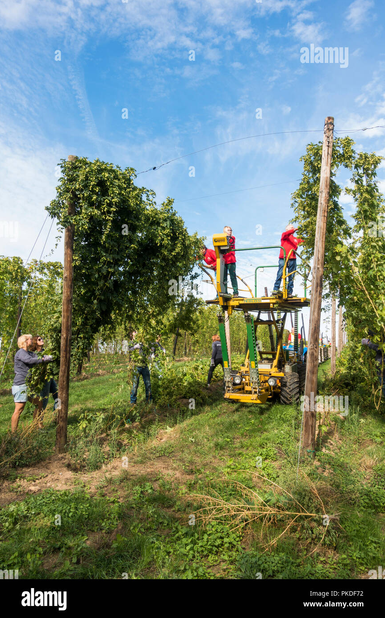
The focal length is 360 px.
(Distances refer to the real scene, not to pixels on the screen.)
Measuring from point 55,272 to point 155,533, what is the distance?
8.08m

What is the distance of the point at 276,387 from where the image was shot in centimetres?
956

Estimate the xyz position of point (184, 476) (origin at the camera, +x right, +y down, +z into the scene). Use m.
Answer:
(-0.14, 2.76, 5.89)

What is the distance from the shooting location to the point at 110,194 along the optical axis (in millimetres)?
7285

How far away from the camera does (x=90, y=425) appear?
7.59m

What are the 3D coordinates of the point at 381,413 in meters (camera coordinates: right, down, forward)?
(4.27, 2.36, 8.10)

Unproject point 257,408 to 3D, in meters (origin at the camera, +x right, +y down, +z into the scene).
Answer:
(1.74, 2.67, 9.59)

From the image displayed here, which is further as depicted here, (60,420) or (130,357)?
(130,357)

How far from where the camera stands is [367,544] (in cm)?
389

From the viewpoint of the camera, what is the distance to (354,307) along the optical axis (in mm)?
7583

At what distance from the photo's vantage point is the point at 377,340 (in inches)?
270

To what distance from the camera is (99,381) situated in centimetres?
1703

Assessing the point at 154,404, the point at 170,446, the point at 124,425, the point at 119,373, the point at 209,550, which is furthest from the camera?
the point at 119,373

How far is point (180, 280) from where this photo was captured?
970 cm

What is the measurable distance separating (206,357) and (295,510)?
84.7 feet

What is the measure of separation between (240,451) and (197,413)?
3147 millimetres

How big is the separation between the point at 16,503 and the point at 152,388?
5686mm

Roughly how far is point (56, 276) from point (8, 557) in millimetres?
7730

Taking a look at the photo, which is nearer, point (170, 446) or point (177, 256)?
point (170, 446)

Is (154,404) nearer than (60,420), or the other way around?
(60,420)

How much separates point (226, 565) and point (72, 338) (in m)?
5.56

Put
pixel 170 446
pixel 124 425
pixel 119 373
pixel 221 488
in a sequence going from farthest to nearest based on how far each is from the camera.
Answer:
1. pixel 119 373
2. pixel 124 425
3. pixel 170 446
4. pixel 221 488
